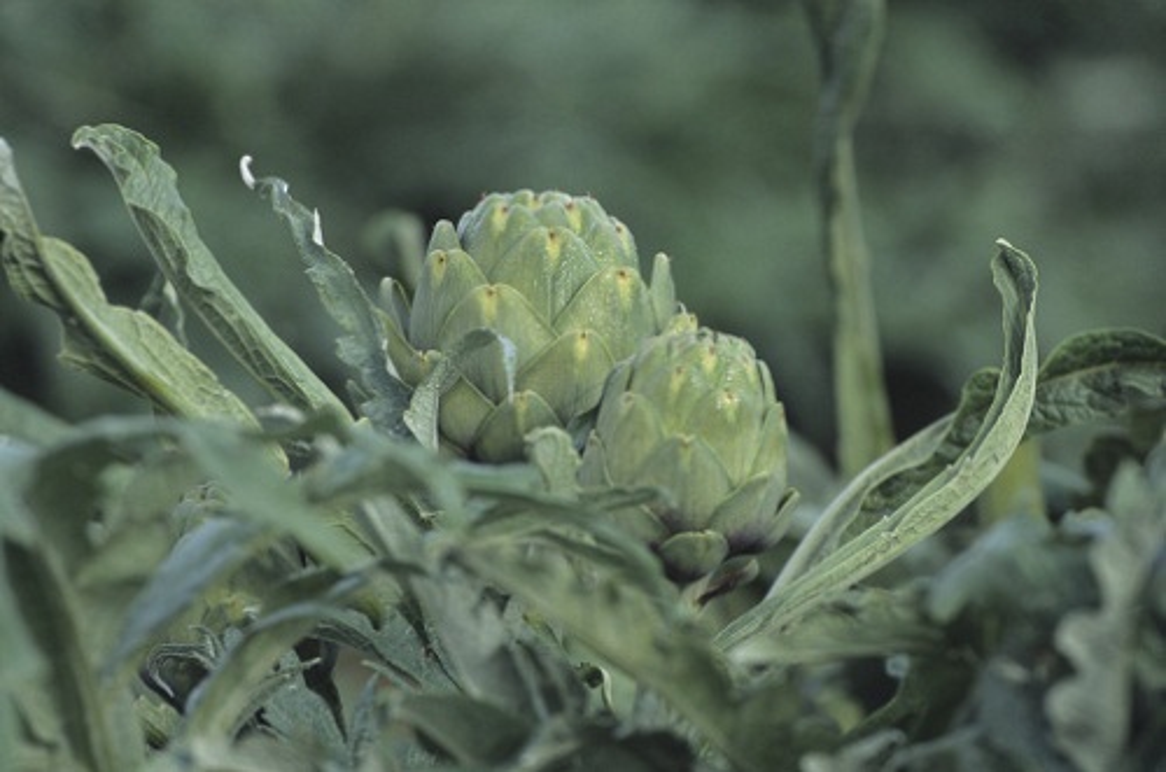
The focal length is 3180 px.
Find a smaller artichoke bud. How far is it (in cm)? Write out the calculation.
Location: (693, 448)
Endpoints: (668, 334), (719, 565)
Size in pixels = √((719 - 668)² + (565 - 334)²) = 237 px
Physical size ≈ 8.4 cm
Distance = focal length · physical size / size in pixels = 3180 · 8.4 / 237 = 112.7 cm
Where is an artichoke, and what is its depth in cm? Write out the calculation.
Location: (523, 320)
Endpoints: (413, 416), (626, 229)
Size in pixels = √((626 - 413)² + (416 - 229)²) = 283 px
Physical size ≈ 10.4 cm
Distance = focal length · physical size / size in pixels = 3180 · 10.4 / 283 = 116.9 cm
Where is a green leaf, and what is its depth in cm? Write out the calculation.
Location: (938, 488)
Endpoints: (733, 647), (1031, 264)
Size in pixels = √((1031 - 733)² + (647 - 264)²) = 485 px
Physical size ≈ 16.5 cm
Distance = focal length · physical size / size in pixels = 3180 · 16.5 / 485 = 108.2 cm
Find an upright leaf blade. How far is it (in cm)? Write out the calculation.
Location: (201, 267)
Endpoints: (94, 127), (313, 411)
Size in pixels = √((313 - 94)² + (411 - 127)²) = 359 px
Physical size ≈ 13.1 cm
Distance = focal length · physical size / size in pixels = 3180 · 13.1 / 359 = 116.0 cm
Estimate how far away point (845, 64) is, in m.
1.368
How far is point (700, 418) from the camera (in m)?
1.133
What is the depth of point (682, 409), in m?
1.128
